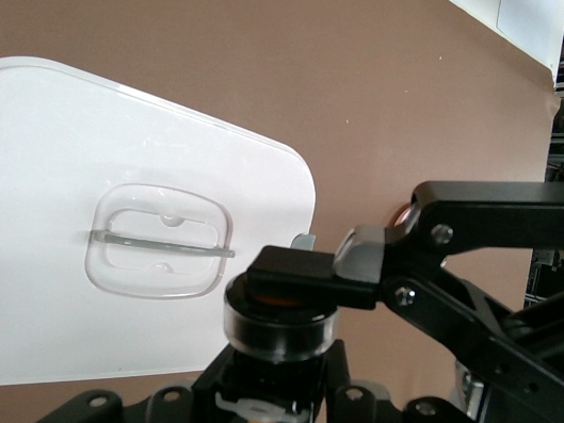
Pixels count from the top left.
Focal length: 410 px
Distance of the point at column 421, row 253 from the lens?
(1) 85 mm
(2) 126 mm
(2) 126 mm
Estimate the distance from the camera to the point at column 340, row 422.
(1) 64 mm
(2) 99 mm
(2) 99 mm
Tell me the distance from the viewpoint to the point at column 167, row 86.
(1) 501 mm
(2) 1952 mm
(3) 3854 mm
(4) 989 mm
(1) 501 mm
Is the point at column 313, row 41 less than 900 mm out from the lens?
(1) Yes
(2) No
(1) Yes
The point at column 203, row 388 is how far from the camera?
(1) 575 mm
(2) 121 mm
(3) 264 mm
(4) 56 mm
(2) 121 mm
